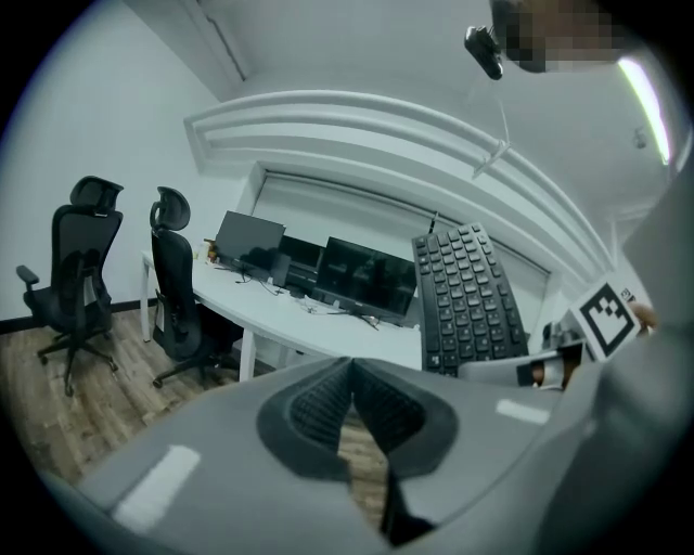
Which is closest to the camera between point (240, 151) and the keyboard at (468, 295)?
The keyboard at (468, 295) is closer to the camera.
